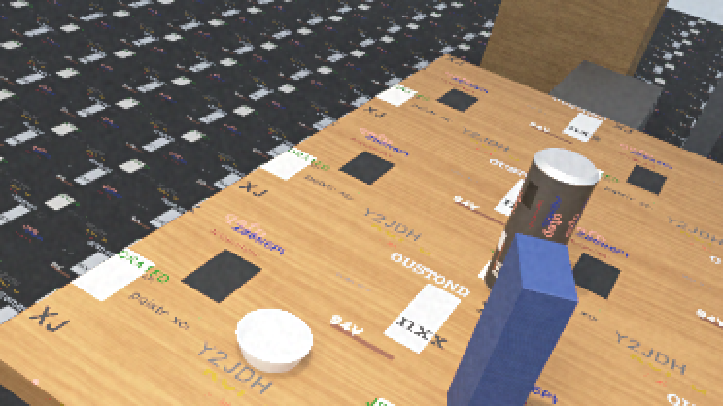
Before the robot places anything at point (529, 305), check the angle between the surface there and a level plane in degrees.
approx. 90°
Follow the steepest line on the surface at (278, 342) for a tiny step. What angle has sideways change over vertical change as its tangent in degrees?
approx. 90°
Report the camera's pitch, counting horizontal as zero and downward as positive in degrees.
approx. 32°
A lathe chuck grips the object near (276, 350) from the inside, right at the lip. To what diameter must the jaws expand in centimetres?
approx. 5.4 cm
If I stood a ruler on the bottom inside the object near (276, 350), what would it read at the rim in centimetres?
approx. 1.3 cm
